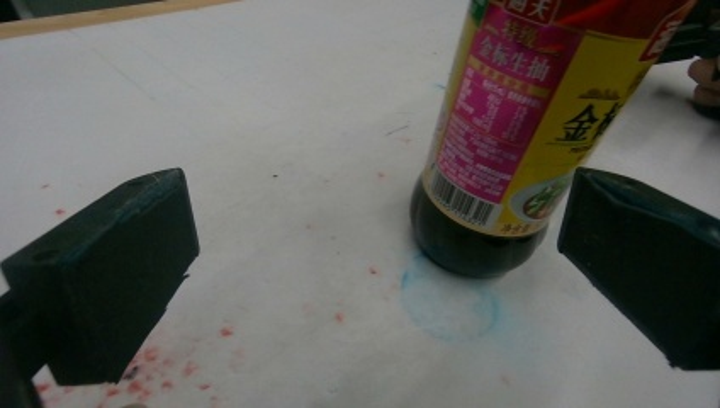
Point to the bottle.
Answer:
(511, 143)

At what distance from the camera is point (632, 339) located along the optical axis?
8.40 inches

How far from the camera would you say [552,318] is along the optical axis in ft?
0.710

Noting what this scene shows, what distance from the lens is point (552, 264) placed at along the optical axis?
243mm

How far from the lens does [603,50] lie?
0.427 feet

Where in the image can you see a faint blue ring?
(450, 305)

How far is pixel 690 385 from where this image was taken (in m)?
0.201

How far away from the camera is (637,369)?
0.202 metres
